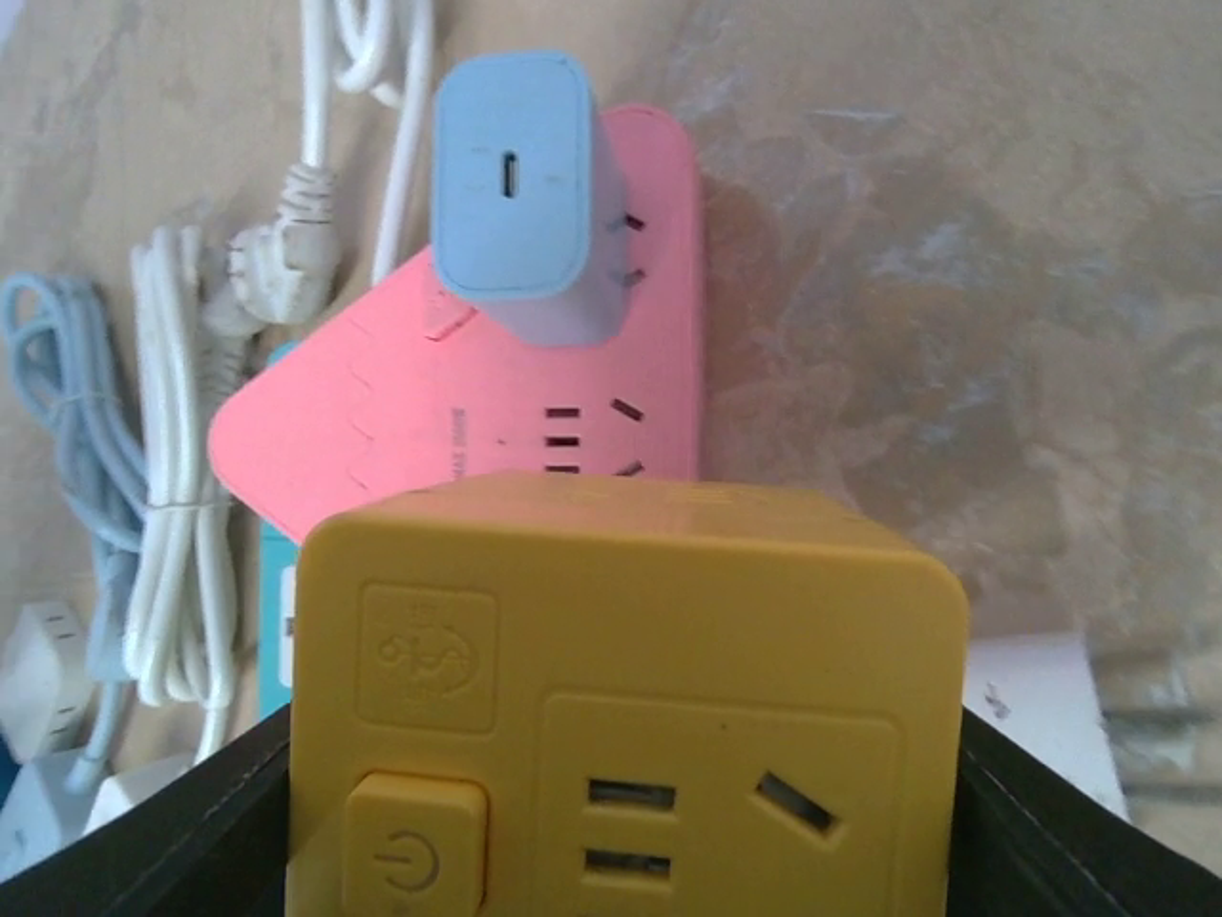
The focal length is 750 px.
Input: Cropping steadily from the right border, which object starts losing pixels first: the light blue power strip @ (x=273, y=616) or the yellow cube adapter?
Output: the yellow cube adapter
Input: Which half of the photo, right or left, would you crop off to keep the light blue power strip?
Output: right
Input: A rangefinder aimed at the square button @ (x=426, y=677) accidentally measured the light blue power strip instead. Is the resulting reading for the square button @ (x=426, y=677) too high or too low?
Output: too high
